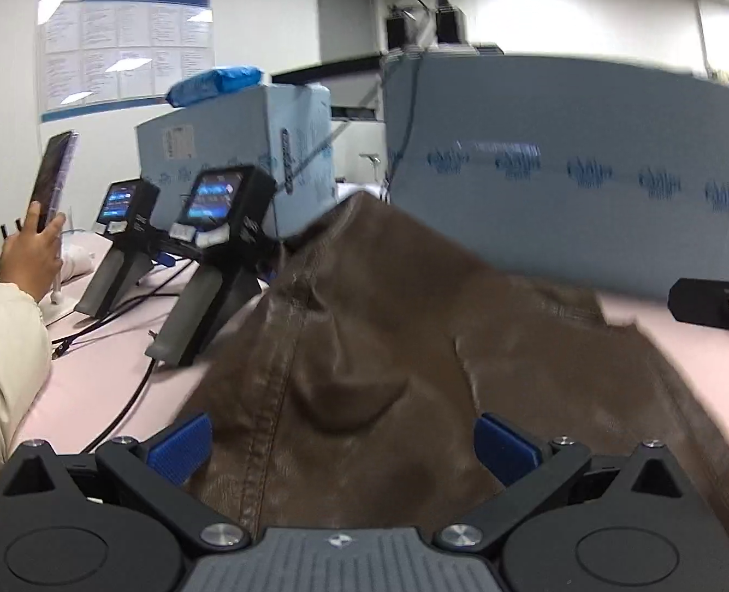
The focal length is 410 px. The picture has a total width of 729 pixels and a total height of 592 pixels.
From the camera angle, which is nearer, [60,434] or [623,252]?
[60,434]

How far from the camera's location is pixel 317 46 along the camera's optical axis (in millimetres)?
3081

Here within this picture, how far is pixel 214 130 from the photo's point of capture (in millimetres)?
707

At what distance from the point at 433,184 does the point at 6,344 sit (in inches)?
19.39

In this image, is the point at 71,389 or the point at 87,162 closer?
the point at 71,389

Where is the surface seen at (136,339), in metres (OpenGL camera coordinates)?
(-0.224, -0.040, -0.359)

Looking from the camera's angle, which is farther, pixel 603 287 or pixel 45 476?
pixel 603 287

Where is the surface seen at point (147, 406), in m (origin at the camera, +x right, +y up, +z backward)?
(-0.160, -0.080, -0.265)

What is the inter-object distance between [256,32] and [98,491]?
3.242 meters

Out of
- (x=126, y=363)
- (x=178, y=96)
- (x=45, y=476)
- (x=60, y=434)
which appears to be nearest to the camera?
(x=45, y=476)

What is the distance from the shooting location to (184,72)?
212.0cm

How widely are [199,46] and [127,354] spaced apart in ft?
8.606

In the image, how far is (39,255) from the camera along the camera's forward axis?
13.94 inches

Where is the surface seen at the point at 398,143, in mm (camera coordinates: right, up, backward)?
(45, 200, -509)

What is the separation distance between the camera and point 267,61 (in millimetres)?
2682

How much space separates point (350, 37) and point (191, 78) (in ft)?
11.404

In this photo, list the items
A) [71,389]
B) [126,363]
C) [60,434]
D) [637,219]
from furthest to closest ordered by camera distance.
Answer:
[637,219] → [126,363] → [71,389] → [60,434]

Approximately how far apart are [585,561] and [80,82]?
247.3 centimetres

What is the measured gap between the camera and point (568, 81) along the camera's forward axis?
378 mm

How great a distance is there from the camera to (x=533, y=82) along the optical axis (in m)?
0.400

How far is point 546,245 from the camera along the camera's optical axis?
46.3cm

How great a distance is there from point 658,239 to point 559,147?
15.8cm

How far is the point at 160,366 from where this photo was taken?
1.026ft
